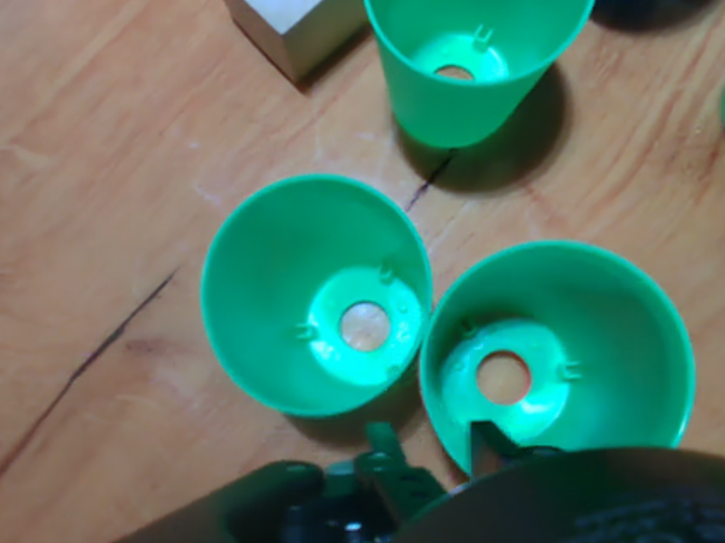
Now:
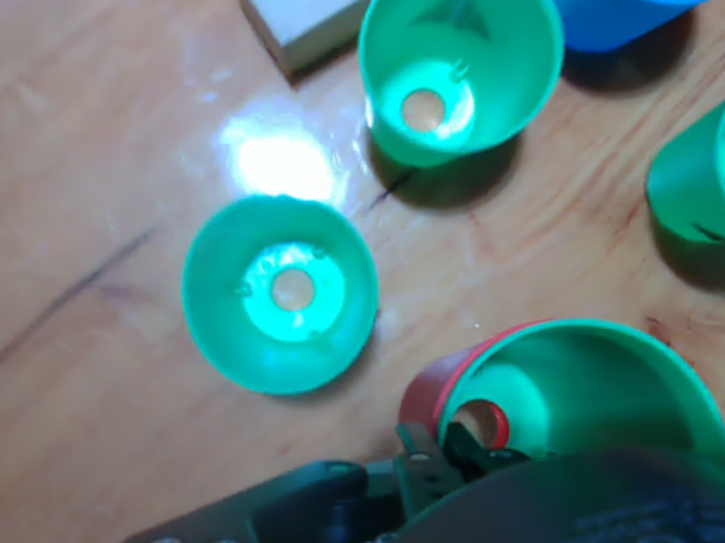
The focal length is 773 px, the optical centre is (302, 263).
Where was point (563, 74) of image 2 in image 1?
[598, 15]
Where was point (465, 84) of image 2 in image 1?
[492, 51]
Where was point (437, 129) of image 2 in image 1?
hidden
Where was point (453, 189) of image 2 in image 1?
[501, 165]
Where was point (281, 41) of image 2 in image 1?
[281, 31]
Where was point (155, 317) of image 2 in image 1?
[190, 368]
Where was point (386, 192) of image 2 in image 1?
[426, 184]
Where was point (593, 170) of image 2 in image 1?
[657, 116]
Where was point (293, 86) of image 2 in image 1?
[304, 93]
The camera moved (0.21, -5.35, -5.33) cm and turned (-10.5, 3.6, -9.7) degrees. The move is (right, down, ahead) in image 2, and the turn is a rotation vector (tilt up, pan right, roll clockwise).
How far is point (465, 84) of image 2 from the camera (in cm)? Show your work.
In image 1: (492, 51)
Lens distortion: small
Without the rotation = (492, 51) rotated by (10.5, -3.6, 9.7) degrees = (499, -72)
Disparity in y = -72 - 84 = -156 px
Pixels from centre = -72 - 263 = -335 px
Depth = (focal length * move down - pixels from centre * move ahead) / disparity = (773 * (-5.35) - (-335) * (-5.33)) / (-156) = (-4135.55 - 1785.55) / (-156) = -5921.1 / (-156) = 38.0 cm
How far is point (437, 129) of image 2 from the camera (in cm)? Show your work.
In image 1: hidden, so can't triangulate
Depth ≈ 38.5 cm
